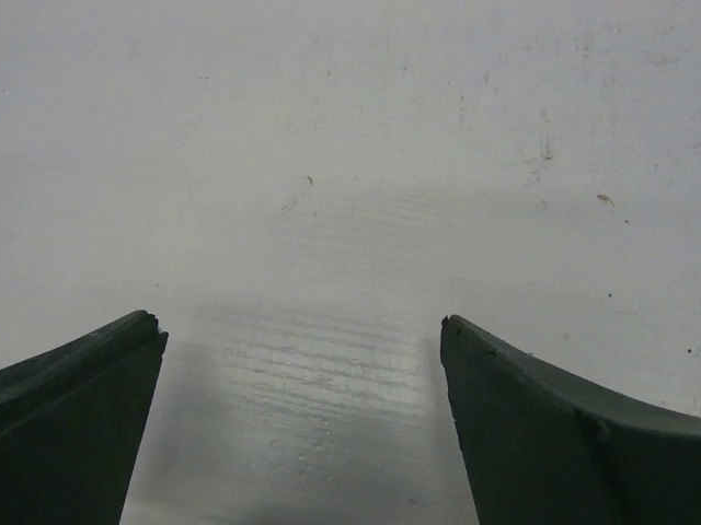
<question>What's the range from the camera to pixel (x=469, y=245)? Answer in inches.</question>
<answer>about 7.3 in</answer>
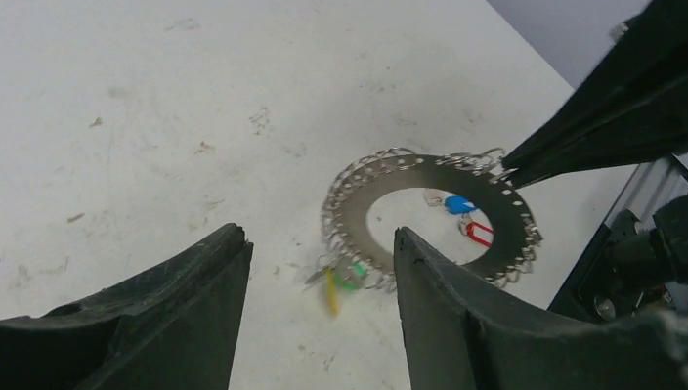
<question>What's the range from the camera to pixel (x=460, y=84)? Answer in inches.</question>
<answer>about 23.5 in</answer>
